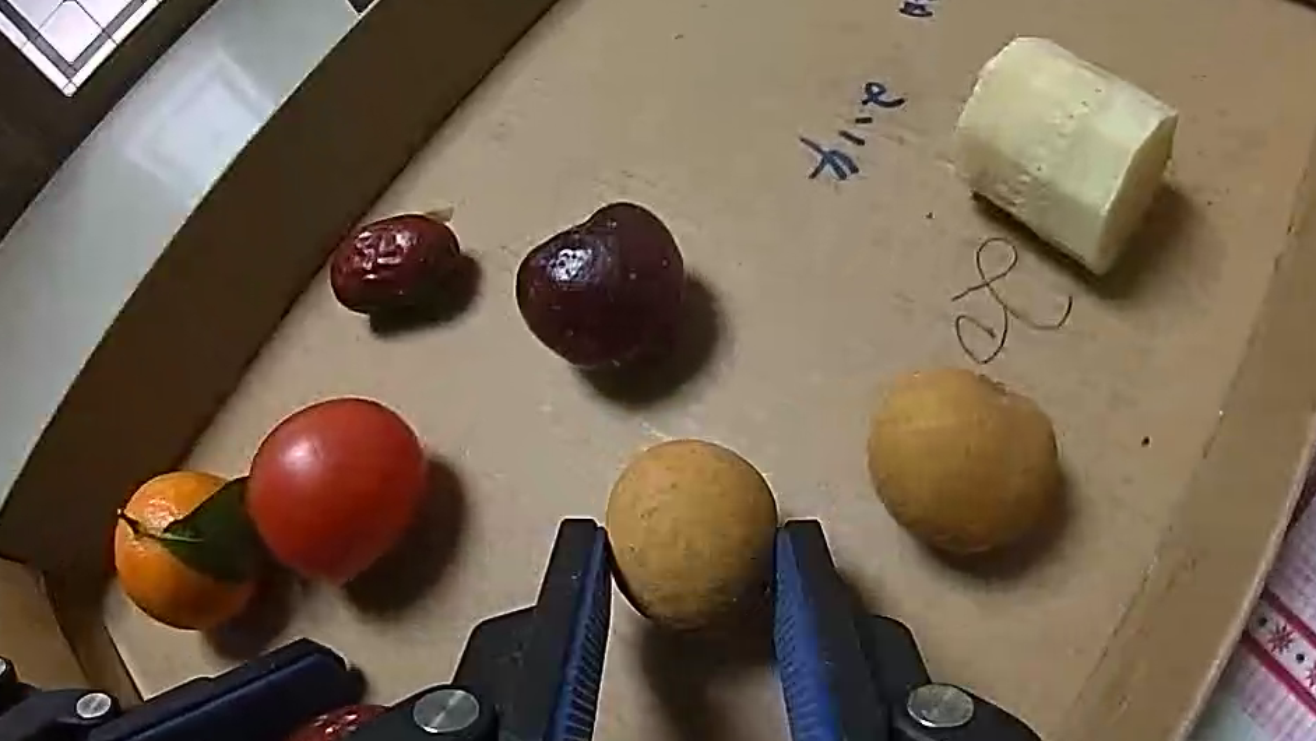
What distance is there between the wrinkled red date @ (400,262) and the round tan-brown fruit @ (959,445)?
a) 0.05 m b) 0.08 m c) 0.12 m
c
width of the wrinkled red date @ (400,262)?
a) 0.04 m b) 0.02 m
b
